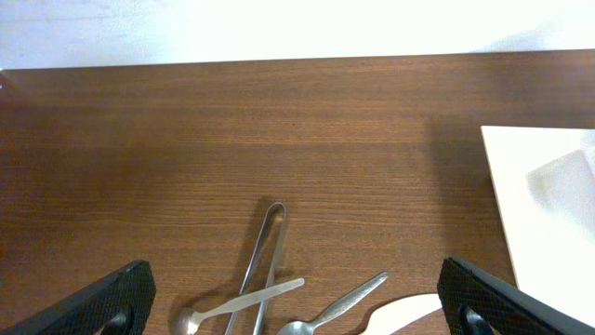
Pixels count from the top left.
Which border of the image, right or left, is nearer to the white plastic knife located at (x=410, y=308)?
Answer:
Right.
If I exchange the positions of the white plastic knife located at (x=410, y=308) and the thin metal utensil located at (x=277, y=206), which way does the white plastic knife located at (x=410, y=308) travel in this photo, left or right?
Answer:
Left.
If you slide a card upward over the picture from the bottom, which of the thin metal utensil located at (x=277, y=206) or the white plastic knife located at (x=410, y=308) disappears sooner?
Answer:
The white plastic knife.
